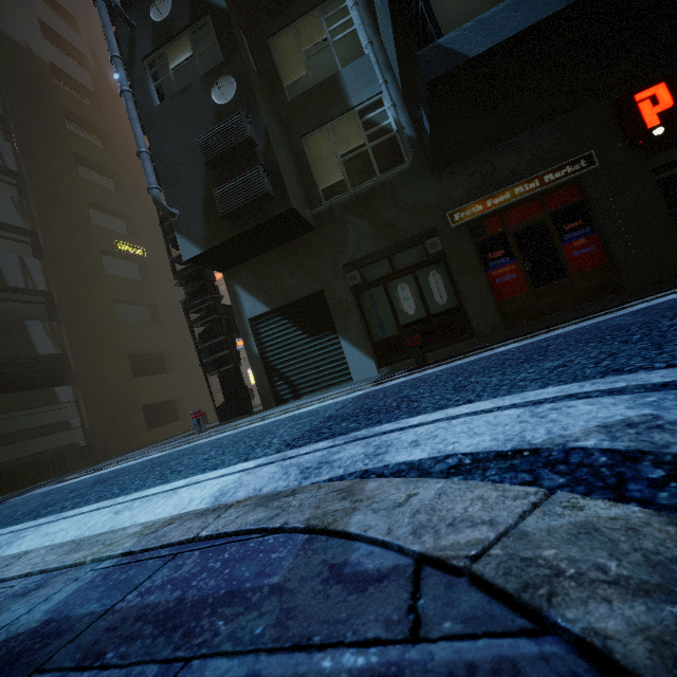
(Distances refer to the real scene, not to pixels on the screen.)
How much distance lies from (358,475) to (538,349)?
268 centimetres

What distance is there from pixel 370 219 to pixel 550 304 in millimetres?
4486

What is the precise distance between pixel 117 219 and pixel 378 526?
1037 inches

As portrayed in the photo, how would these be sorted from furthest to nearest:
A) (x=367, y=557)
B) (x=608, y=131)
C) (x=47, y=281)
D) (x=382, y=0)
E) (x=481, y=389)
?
(x=47, y=281)
(x=608, y=131)
(x=382, y=0)
(x=481, y=389)
(x=367, y=557)

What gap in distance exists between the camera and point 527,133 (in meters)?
7.32

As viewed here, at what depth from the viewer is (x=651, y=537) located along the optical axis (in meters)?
0.49

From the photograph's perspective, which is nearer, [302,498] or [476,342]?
[302,498]

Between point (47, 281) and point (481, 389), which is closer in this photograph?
point (481, 389)

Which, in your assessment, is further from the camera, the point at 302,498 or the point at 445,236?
the point at 445,236

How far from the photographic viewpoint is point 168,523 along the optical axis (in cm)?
141

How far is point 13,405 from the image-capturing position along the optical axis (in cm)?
1281

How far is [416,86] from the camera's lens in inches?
307

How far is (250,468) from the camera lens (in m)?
2.13

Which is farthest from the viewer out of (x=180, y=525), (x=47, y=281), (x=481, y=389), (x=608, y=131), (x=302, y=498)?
(x=47, y=281)

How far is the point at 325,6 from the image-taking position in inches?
345

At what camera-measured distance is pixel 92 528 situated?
1.99 meters

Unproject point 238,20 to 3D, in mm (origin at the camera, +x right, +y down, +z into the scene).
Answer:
(-2469, -7850, 8359)

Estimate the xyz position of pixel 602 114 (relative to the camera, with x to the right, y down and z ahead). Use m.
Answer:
(5.40, -4.58, 6.93)

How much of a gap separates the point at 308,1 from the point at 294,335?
8.67m

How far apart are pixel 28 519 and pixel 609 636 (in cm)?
446

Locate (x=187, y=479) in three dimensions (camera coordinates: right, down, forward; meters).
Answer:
(-1.10, 1.03, 2.46)

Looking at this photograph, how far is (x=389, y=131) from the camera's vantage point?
8.31 metres

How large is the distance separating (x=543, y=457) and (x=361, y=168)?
8841mm
